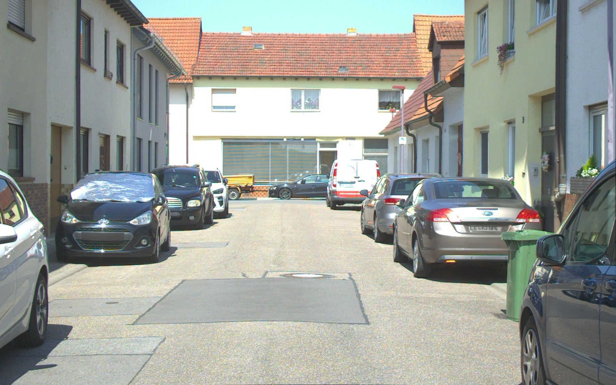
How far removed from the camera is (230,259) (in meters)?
18.4

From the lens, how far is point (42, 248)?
9.27 metres

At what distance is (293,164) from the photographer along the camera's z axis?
5953 centimetres

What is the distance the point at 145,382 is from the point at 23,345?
197 centimetres

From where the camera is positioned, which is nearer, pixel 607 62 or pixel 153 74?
pixel 607 62

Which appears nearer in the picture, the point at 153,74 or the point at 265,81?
the point at 153,74

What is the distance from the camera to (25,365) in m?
8.63

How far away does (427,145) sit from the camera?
39.4 metres

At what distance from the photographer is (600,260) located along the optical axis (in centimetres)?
619

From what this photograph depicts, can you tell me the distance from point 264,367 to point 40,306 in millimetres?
2073

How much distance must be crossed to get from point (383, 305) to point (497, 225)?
316 centimetres

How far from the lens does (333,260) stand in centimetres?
1816

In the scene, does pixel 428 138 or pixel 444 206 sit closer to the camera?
pixel 444 206

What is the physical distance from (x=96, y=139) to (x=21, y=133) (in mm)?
6801

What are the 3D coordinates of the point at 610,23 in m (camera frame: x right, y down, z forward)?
(4.56, -2.45, 16.47)

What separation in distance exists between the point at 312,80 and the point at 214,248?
1540 inches

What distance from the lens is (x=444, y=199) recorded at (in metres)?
15.5

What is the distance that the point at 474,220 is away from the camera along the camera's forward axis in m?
14.8

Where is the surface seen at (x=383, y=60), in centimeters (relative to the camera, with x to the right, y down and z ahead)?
(427, -704, 6064)

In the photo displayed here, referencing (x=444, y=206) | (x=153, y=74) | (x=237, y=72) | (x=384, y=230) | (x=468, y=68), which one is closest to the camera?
(x=444, y=206)

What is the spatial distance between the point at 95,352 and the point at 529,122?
14.7 meters

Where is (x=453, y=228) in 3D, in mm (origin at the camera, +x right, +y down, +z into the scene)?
(1976, 529, 14770)

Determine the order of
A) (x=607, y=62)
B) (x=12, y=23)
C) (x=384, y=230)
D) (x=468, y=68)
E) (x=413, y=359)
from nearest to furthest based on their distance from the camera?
1. (x=413, y=359)
2. (x=607, y=62)
3. (x=12, y=23)
4. (x=384, y=230)
5. (x=468, y=68)
